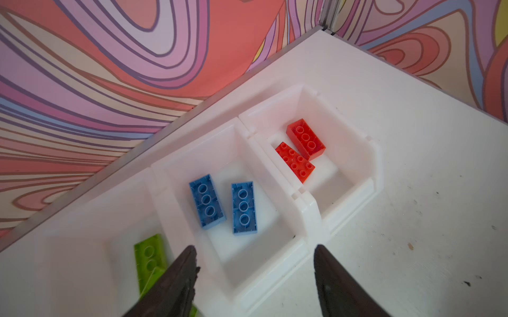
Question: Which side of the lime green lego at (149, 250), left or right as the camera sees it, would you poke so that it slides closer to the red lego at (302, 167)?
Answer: left

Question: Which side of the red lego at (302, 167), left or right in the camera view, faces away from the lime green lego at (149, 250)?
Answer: right

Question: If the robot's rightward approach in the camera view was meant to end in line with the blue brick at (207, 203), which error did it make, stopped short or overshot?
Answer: overshot

